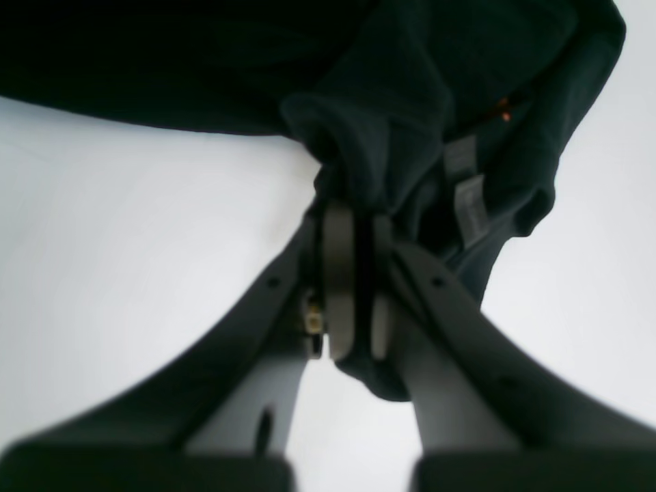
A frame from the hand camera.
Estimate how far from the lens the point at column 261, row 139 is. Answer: about 25.4 cm
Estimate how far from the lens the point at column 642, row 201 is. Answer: about 27.2 cm
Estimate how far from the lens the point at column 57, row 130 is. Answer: about 24.8 cm
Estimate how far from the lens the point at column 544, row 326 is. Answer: about 26.9 cm
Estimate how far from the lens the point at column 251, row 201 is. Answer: about 25.5 cm
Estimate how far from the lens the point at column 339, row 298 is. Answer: about 10.4 cm
